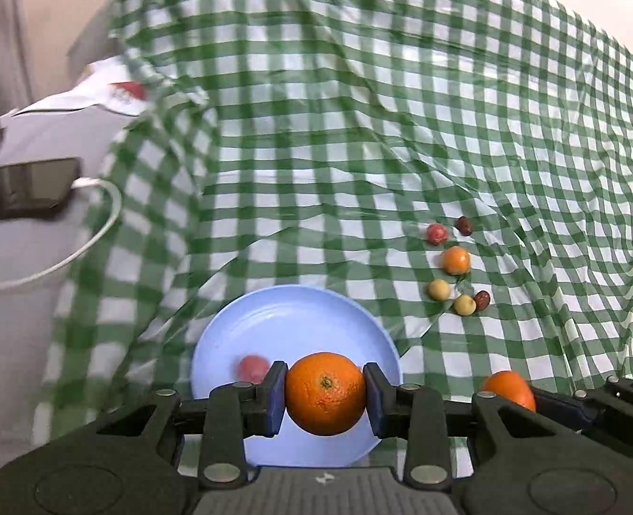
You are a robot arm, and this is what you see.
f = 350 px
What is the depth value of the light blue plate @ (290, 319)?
Roughly 14.6 inches

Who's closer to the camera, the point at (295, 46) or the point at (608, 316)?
The point at (608, 316)

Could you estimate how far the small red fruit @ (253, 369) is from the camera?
Roughly 12.0 inches

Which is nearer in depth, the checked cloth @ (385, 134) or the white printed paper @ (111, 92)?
The white printed paper

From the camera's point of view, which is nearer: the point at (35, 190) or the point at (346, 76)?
The point at (35, 190)

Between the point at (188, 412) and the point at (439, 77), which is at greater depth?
The point at (439, 77)

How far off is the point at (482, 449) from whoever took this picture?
Roughly 2.7 inches

